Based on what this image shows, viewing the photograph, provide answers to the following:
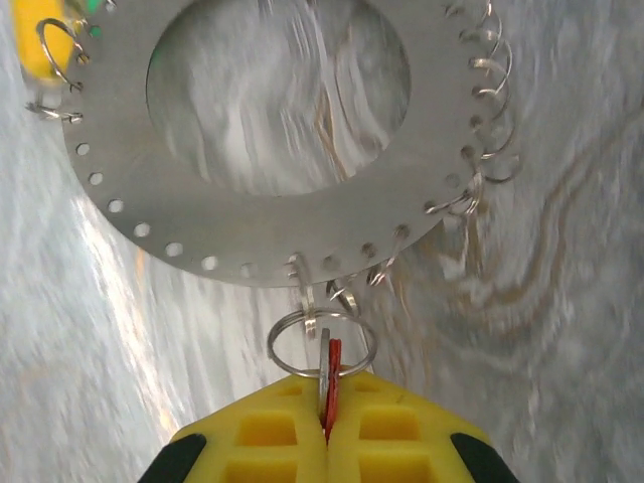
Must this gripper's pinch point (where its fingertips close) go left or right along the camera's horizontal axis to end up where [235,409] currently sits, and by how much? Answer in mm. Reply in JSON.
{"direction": "left", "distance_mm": 17}

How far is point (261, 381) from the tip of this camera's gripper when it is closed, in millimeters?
49

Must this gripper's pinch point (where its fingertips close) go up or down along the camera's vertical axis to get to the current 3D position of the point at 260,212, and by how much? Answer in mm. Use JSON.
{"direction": "up", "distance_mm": 45}

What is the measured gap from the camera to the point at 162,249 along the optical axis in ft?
0.407

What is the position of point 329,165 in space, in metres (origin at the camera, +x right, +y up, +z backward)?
(0.002, 0.027, -0.141)

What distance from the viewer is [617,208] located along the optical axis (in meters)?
0.139

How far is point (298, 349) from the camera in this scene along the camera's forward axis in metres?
0.135

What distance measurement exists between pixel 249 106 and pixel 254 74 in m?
0.012

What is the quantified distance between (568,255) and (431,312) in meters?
0.053

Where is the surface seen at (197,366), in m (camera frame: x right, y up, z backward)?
(-0.043, -0.043, -0.135)

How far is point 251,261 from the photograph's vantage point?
123 mm

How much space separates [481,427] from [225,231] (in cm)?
10.8

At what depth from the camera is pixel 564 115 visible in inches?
5.59

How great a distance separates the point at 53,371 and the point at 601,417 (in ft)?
0.619

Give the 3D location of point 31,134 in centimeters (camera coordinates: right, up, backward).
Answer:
(-10.8, 4.0, -14.4)

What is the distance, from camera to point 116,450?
133mm

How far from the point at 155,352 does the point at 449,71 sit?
0.141 metres

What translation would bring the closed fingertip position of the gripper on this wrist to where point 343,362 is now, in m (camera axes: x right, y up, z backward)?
(0.006, -0.006, -0.041)

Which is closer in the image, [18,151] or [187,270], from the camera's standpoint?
[187,270]

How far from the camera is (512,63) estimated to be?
0.144 metres

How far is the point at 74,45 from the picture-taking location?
13.7 centimetres

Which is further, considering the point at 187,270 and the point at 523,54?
the point at 523,54

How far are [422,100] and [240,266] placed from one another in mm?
82

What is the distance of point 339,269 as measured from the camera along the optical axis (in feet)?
0.399
